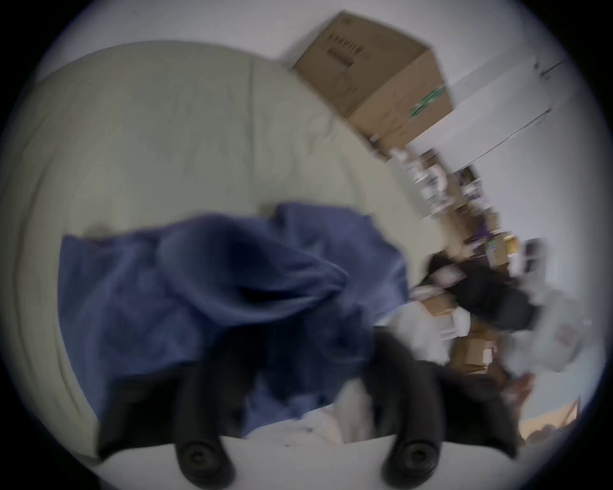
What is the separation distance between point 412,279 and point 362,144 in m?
0.486

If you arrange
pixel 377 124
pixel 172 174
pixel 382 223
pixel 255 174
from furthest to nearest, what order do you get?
1. pixel 377 124
2. pixel 382 223
3. pixel 255 174
4. pixel 172 174

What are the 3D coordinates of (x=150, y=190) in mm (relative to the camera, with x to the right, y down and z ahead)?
(-159, -56, 134)

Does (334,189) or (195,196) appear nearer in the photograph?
(195,196)

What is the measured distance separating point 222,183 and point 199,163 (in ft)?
0.138

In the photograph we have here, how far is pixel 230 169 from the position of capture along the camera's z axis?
0.202m

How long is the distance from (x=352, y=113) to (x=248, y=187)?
0.633 m

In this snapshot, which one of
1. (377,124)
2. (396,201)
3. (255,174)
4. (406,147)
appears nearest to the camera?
(255,174)

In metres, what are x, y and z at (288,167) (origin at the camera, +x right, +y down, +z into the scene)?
(-0.028, -0.123, 0.268)

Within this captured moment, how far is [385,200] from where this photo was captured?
0.442 m

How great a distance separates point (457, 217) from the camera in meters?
1.061

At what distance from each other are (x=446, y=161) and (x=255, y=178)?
2769mm

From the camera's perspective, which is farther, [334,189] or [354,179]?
[354,179]

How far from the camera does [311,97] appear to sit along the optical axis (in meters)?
0.531

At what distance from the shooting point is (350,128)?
58.4 centimetres

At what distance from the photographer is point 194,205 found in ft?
0.525

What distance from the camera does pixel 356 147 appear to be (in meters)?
0.503

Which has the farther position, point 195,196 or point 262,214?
point 262,214

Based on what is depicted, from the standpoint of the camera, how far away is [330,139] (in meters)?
0.414

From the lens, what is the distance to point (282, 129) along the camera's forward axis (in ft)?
1.012

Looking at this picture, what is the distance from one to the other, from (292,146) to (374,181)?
265mm

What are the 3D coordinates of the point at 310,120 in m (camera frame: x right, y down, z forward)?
(0.009, -0.328, 0.402)

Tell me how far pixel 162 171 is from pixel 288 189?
0.166 m
